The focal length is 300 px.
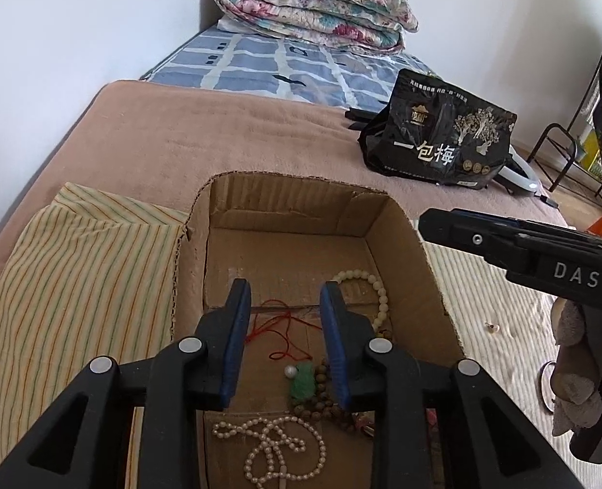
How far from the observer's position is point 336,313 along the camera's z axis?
9.7cm

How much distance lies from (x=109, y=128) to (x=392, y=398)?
1.374 ft

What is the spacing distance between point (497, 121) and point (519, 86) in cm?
179.0

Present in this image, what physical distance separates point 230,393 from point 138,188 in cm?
26.5

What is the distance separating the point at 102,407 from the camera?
2.03 inches

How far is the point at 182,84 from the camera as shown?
47.4 cm

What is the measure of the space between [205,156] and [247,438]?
296 mm

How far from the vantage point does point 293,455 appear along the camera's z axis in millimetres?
156

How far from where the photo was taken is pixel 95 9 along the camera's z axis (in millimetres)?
250

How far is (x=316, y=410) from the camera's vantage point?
178 millimetres

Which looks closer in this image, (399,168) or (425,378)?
(425,378)

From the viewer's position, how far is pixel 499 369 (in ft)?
0.762

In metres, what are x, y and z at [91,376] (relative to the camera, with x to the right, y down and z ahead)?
(-0.055, 0.038, 0.060)

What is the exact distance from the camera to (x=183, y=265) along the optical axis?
6.72 inches

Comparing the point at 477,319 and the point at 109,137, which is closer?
the point at 477,319

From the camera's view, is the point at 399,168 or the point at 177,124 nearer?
the point at 177,124

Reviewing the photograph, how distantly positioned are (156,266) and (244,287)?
0.469ft

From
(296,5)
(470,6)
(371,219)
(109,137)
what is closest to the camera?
(371,219)

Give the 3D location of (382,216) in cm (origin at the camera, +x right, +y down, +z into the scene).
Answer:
(7.6, -2.5, 26.8)

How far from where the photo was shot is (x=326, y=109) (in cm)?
47.2

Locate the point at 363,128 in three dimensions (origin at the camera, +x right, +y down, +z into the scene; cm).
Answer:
(9.5, -17.0, 41.3)

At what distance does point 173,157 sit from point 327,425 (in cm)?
31.1

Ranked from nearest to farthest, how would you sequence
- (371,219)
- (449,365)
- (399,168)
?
(449,365), (371,219), (399,168)
